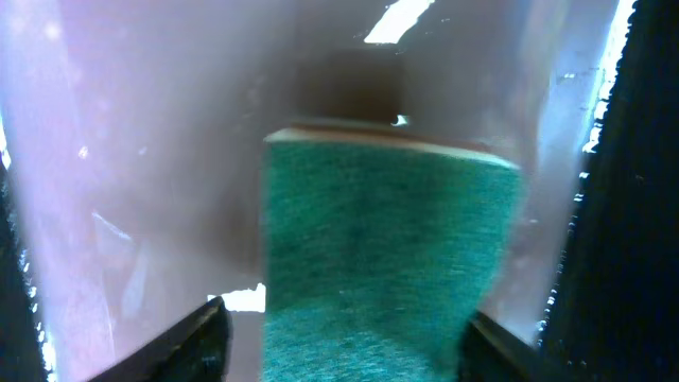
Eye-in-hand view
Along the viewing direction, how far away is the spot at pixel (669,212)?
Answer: 3.1 in.
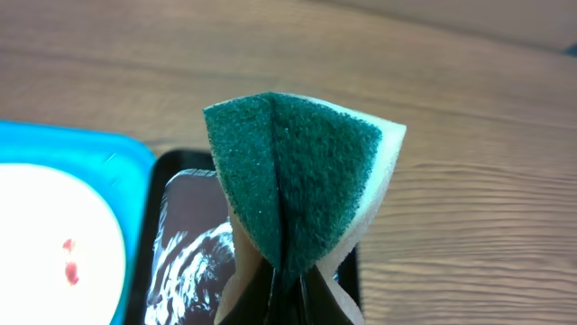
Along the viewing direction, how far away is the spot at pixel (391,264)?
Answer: 12.2 in.
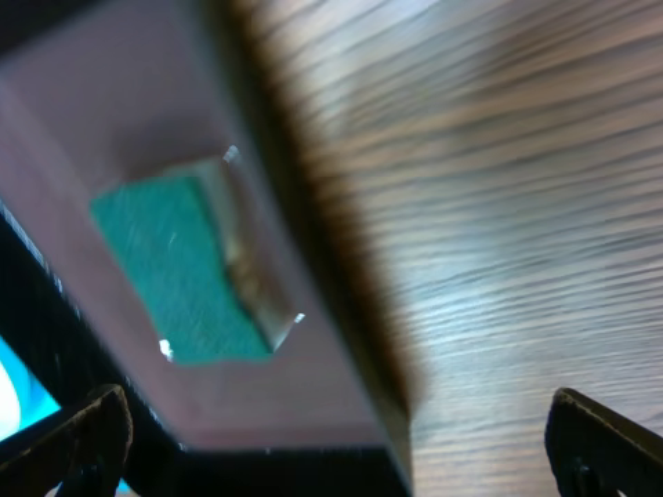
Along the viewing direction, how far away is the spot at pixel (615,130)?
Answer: 5.9 in.
